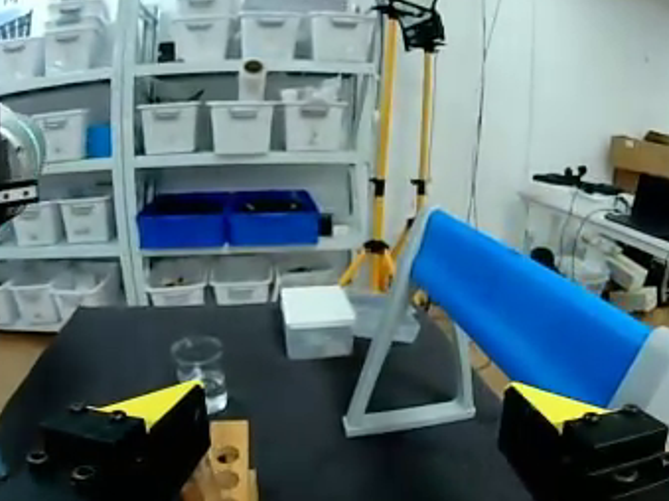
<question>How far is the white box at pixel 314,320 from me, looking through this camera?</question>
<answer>60.5 cm or so.</answer>
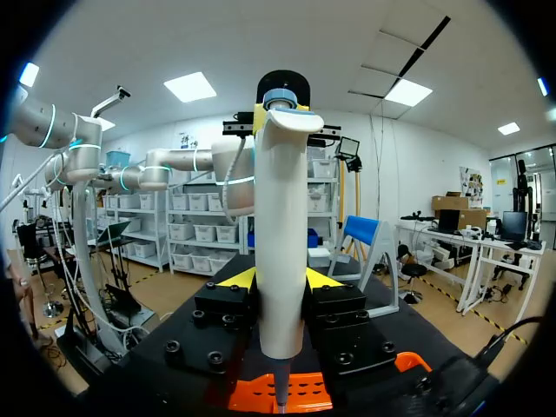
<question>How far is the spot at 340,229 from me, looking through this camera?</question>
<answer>208.3 cm or so.</answer>
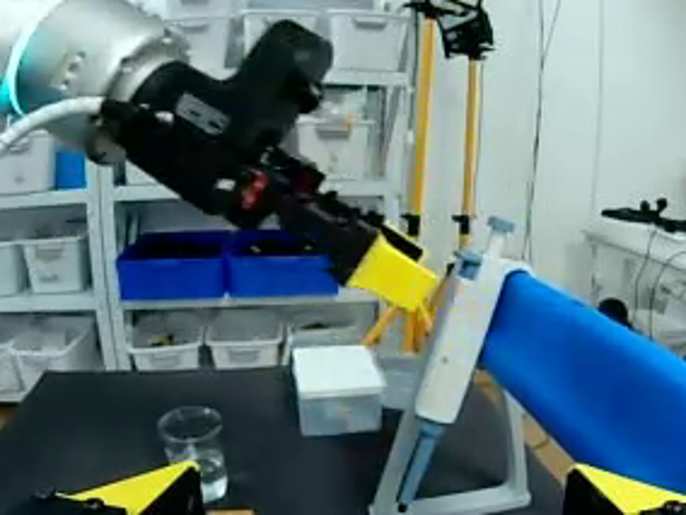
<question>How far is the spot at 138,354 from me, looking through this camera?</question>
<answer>193.2 cm or so.</answer>
